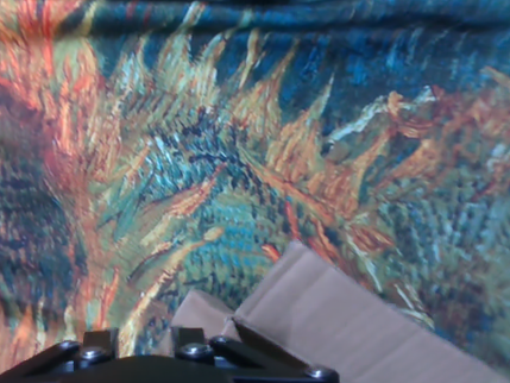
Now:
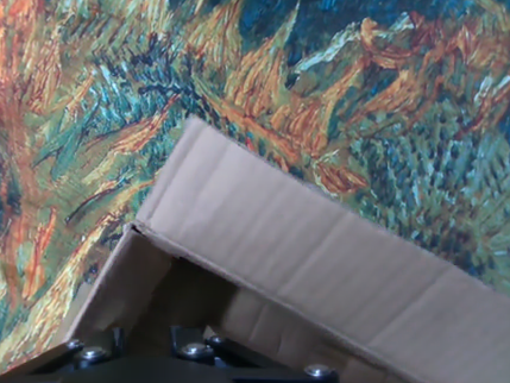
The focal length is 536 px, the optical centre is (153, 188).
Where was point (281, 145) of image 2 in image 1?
[317, 208]
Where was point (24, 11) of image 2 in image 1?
[86, 87]
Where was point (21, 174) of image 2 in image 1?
[86, 236]
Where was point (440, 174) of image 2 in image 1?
[457, 233]
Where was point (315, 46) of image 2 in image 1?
[347, 118]
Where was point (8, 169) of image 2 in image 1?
[75, 232]
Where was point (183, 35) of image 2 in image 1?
[229, 108]
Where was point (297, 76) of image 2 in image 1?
[331, 145]
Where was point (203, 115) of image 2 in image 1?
[247, 182]
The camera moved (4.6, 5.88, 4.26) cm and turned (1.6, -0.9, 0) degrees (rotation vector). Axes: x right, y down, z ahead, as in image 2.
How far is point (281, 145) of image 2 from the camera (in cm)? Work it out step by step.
Match in image 1: (317, 208)
Lens distortion: small
Corrected for the turn = (317, 208) rotated by (-1.6, 0.9, 0) degrees = (326, 223)
Shift in y = 223 - 145 = 78 px
Pixels from centre = 223 - 188 = 35 px
Depth = (focal length · move down - pixels from centre · move ahead) / shift = (536 · 5.88 - 35 · 4.26) / 78 = (3151.68 - 149.1) / 78 = 3002.58 / 78 = 38.5 cm
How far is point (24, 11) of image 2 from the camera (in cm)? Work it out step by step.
Match in image 1: (86, 87)
Lens distortion: small
Corrected for the turn = (86, 87) rotated by (-1.6, 0.9, 0) degrees = (95, 103)
Shift in y = 103 - 11 = 92 px
Pixels from centre = 103 - 188 = -85 px
Depth = (focal length · move down - pixels from centre · move ahead) / shift = (536 · 5.88 - (-85) · 4.26) / 92 = (3151.68 - (-362.1)) / 92 = 3513.78 / 92 = 38.2 cm
